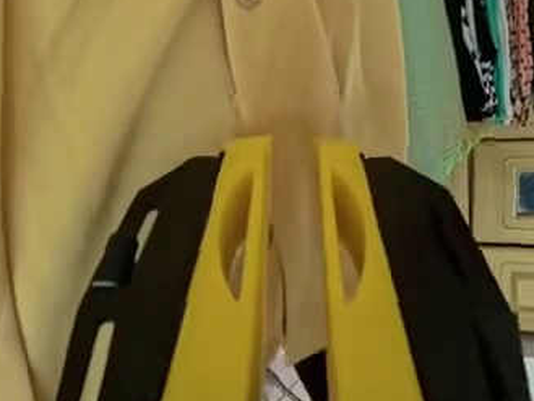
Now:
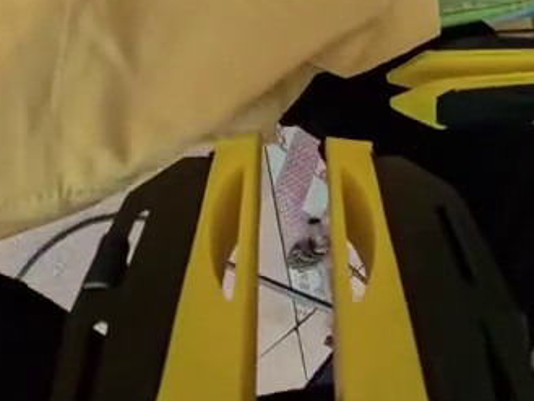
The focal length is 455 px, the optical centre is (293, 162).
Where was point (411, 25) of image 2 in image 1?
hidden
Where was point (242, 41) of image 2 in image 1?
hidden
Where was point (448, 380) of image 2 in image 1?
on the gripper
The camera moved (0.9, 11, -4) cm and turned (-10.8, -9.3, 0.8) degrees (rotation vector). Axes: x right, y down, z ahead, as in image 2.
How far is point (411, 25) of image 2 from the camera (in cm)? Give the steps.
Same point in image 1: hidden, so can't triangulate
Depth ~ 33.9 cm
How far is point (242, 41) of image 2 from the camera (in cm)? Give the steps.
Same point in image 1: hidden, so can't triangulate
Depth ~ 22.3 cm
